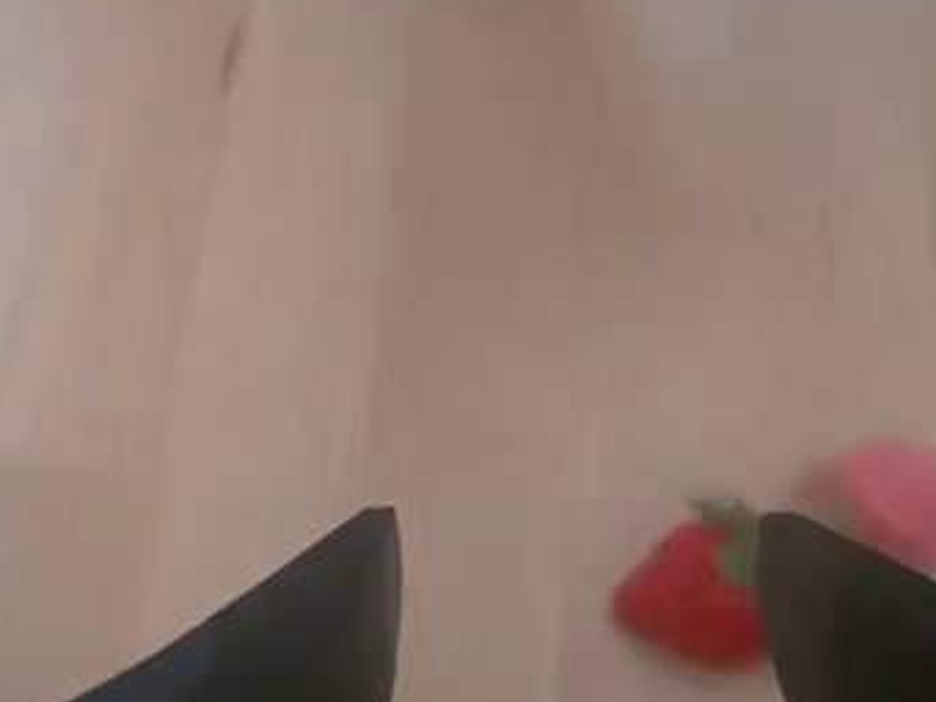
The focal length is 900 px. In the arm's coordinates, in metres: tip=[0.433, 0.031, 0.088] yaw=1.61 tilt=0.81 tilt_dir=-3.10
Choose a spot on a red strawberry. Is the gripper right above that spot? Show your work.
Red strawberry: at (686, 604)
Going straight down, the gripper lands at: (531, 694)
Error right in the image ≈ 0.032 m
Error up in the image ≈ 0.015 m
Image right, in the arm's axes = (cos(yaw), sin(yaw)) = (cos(1.61), sin(1.61)) = (-0.039, 0.999)
Image up, in the arm's axes = (-sin(yaw), cos(yaw)) = (-0.999, -0.039)
Move = error right × image right + error up × image up = 0.032 × (-0.039, 0.999) + 0.015 × (-0.999, -0.039) = (-0.016, 0.031) m
New position = tip + move = (0.433, 0.031) + (-0.016, 0.031) = (0.417, 0.062) m
Distance to move = √((-0.016)² + 0.031²) = 0.035 m
Lined up (within 0.02 m)? 0.035 ≥ 0.02, so no
